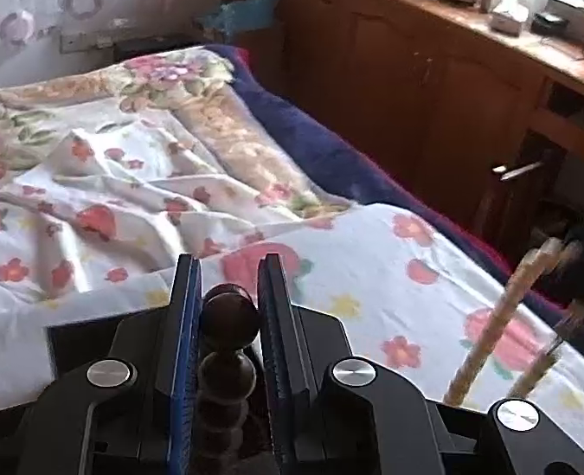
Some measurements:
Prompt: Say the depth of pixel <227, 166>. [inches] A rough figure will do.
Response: About 42 inches.

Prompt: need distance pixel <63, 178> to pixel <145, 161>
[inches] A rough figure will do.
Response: About 7 inches.

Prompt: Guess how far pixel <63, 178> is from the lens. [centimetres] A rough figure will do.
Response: About 95 centimetres.

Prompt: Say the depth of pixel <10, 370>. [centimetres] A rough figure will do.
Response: About 35 centimetres.

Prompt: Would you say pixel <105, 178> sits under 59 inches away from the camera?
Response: Yes.

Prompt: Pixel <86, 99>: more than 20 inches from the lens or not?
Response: Yes.

